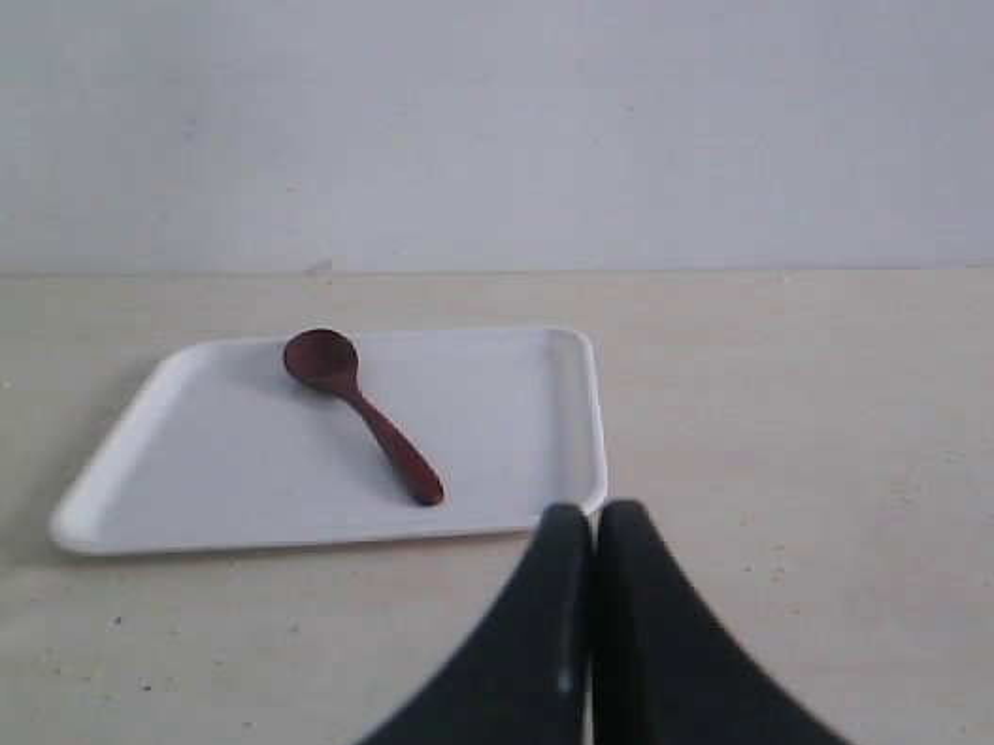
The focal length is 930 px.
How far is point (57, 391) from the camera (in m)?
0.56
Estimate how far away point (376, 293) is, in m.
0.67
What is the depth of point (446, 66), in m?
0.63
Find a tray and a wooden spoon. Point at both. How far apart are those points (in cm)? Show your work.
Tray: pixel (229, 455), depth ~ 49.4 cm
Wooden spoon: pixel (321, 359), depth ~ 56.6 cm
Difference in the image plane ~ 5.5 cm
Depth difference = 56.6 - 49.4 = 7.2 cm
Straight-line distance = sqrt(difference in the image plane**2 + depth difference**2) = sqrt(5.5**2 + 7.2**2) = 9.1 cm
